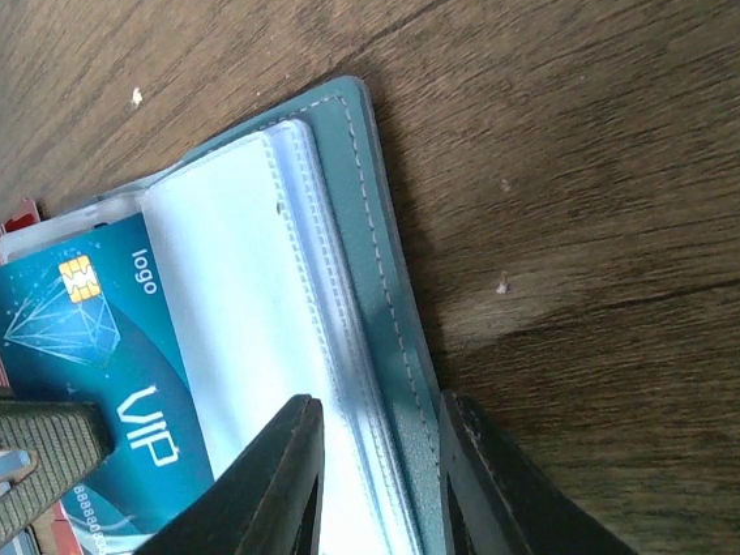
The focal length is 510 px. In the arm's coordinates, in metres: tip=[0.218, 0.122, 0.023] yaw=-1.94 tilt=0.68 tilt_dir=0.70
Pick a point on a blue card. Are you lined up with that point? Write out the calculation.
Blue card: at (77, 312)
Going straight down, the gripper lands at: (393, 416)
Offset right in the picture ≈ -0.088 m
Offset up in the picture ≈ 0.011 m
Picture right, in the arm's axes = (cos(yaw), sin(yaw)) = (cos(-1.94), sin(-1.94)) = (-0.361, -0.933)
Picture up, in the arm's axes = (-sin(yaw), cos(yaw)) = (0.933, -0.361)
Move = offset right × picture right + offset up × picture up = -0.088 × (-0.361, -0.933) + 0.011 × (0.933, -0.361) = (0.042, 0.078) m
New position = tip + move = (0.218, 0.122) + (0.042, 0.078) = (0.260, 0.200) m
Distance to move = √(0.042² + 0.078²) = 0.089 m
Lined up (within 0.02 m)? 0.089 ≥ 0.02, so no
